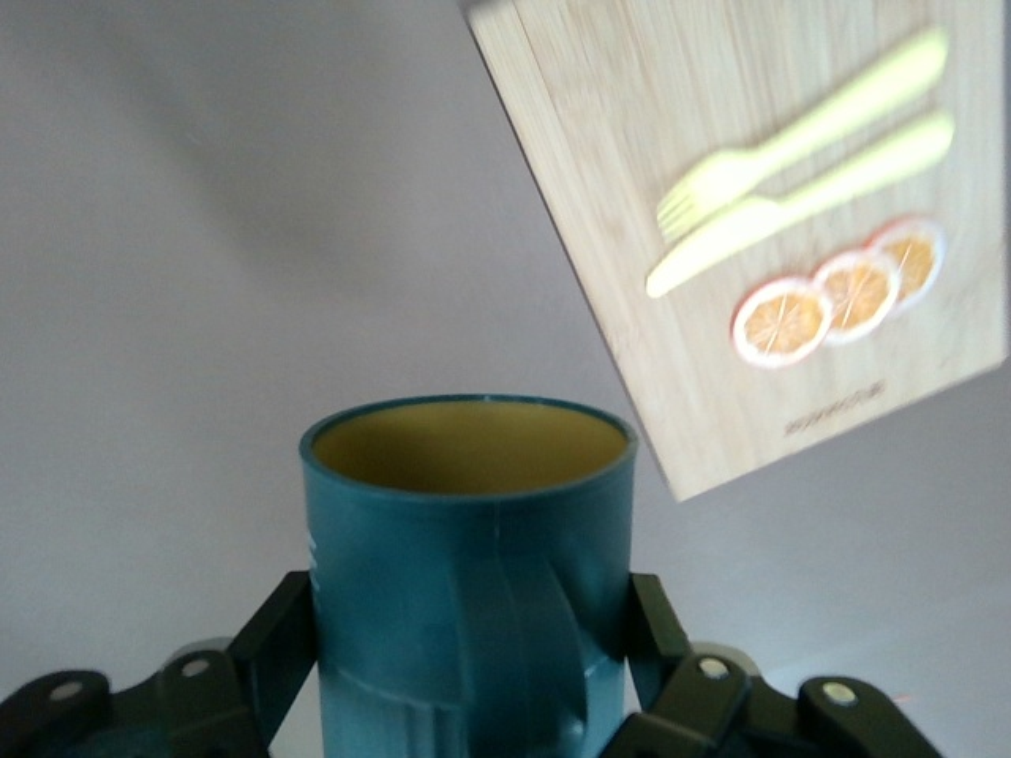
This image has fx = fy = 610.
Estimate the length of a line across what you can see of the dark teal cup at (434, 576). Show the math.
Actual size ~ 6.6 cm
Edge pixels: (311, 576), (627, 576)
Apparent size = 627 - 311 = 316 px
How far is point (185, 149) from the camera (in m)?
0.293
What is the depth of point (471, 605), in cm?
10.1
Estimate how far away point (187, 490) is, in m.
0.389
